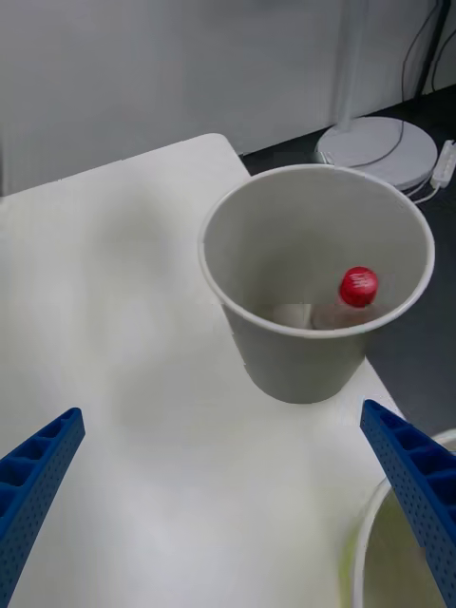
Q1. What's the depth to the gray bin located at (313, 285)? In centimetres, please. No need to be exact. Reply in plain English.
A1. The camera is 53 cm from the gray bin located at (313, 285).

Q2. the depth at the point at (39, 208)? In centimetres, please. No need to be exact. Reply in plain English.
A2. Maybe 77 cm.

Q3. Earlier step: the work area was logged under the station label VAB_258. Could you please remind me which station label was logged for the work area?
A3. VAB_258.

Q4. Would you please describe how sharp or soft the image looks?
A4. The image looks somewhat soft, with little fine detail.

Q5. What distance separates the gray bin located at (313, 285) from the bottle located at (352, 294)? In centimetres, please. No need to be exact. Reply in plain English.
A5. The distance is about 19 cm.

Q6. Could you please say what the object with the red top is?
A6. It is a clear plastic bottle with a red cap.

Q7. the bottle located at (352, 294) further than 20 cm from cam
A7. Yes

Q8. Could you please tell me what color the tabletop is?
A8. White.

